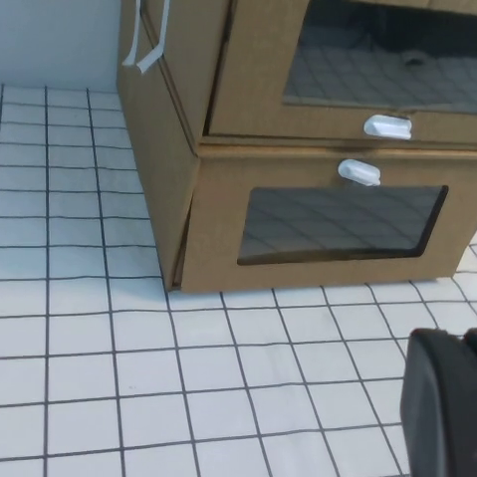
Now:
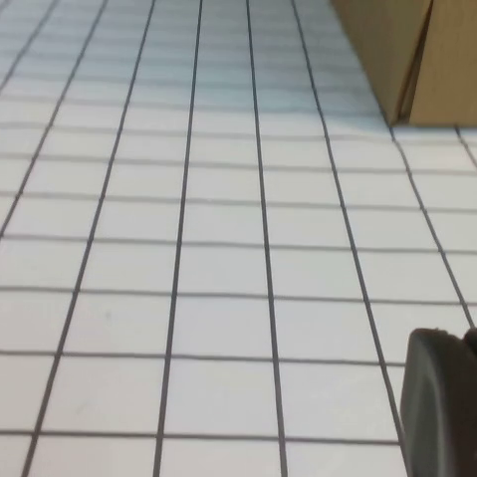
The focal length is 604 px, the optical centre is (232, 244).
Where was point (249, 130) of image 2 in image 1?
[38, 310]
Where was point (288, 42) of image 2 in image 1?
[83, 185]
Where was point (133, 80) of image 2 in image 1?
out of view
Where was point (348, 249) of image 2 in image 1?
[117, 450]
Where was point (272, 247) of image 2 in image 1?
[50, 456]
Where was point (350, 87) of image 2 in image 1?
[136, 244]
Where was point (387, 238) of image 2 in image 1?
[151, 432]
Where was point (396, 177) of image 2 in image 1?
[166, 355]
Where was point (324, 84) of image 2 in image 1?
[113, 242]
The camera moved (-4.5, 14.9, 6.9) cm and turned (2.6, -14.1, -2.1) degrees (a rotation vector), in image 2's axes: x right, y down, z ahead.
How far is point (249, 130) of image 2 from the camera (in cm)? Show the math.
Same point in image 1: (38, 310)
Lens distortion: small
Without the rotation = (38, 310) rotated by (-2.6, 14.1, 2.1) degrees = (190, 330)
Disparity in y = 330 - 130 = 200 px
Pixels from centre = 330 - 244 = 86 px
Depth = (focal length * move down - pixels from centre * move ahead) / disparity = (604 * 14.9 - 86 * 6.9) / 200 = (8999.6 - 593.4) / 200 = 8406.2 / 200 = 42.0 cm
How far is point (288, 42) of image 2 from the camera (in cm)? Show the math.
Same point in image 1: (83, 185)
Lens distortion: small
Without the rotation = (83, 185) rotated by (-2.6, 14.1, 2.1) degrees = (236, 211)
Disparity in y = 211 - 42 = 169 px
Pixels from centre = 211 - 244 = -33 px
Depth = (focal length * move down - pixels from centre * move ahead) / disparity = (604 * 14.9 - (-33) * 6.9) / 169 = (8999.6 - (-227.7)) / 169 = 9227.3 / 169 = 54.6 cm
